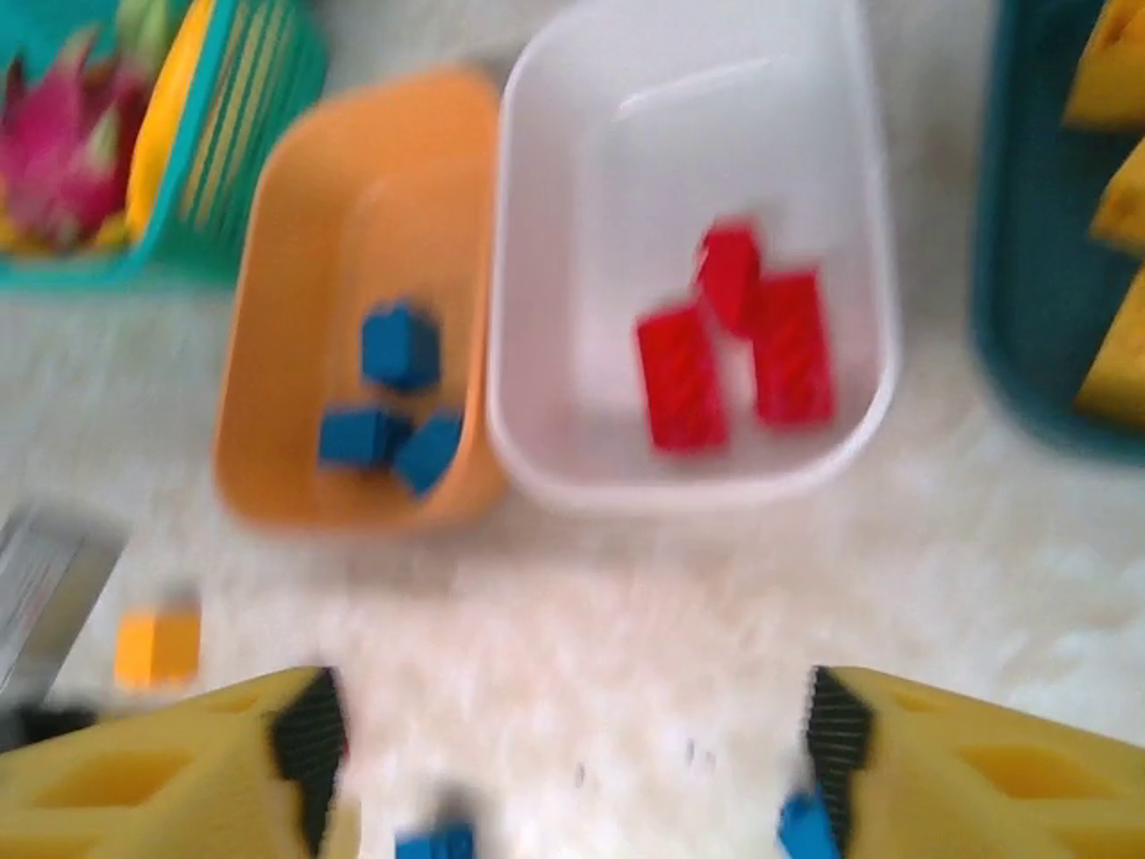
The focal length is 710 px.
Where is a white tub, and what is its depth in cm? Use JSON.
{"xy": [716, 126], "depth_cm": 36.2}
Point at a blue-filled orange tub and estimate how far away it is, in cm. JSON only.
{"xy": [296, 323], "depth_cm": 41.5}
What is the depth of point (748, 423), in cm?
31.9
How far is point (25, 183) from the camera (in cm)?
48.0
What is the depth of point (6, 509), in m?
0.550
